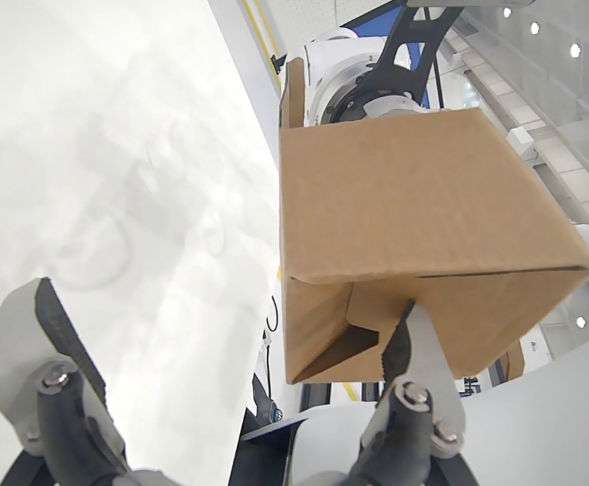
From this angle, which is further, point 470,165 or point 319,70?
point 319,70

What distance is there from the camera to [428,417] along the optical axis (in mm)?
79

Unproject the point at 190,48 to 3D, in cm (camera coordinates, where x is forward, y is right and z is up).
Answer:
(45.1, -14.1, 26.6)

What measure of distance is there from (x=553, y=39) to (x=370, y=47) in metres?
6.437

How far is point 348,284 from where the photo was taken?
0.092 metres

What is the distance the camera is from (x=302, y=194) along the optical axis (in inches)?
4.22

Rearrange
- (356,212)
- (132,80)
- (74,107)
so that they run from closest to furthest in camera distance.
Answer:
(356,212), (74,107), (132,80)

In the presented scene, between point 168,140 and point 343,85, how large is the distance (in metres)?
0.210

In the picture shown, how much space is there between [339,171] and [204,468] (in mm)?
326

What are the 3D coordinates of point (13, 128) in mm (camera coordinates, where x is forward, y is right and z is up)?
(193, -186, 79)

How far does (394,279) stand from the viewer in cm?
9.0

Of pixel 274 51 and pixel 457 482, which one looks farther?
pixel 274 51

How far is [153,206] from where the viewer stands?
0.311 m

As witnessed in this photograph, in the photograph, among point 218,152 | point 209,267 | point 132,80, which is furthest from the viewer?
point 218,152

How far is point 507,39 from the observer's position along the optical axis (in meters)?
5.841

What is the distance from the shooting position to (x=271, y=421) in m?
0.856

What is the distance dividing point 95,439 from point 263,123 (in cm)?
256.8

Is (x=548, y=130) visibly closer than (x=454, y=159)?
No

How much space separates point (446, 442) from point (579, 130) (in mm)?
6370

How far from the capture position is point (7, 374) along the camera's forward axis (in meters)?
0.061

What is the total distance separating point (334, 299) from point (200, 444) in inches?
11.50

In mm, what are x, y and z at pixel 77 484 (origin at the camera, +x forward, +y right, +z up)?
(47, -39, -44)

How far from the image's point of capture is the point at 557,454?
0.319 m
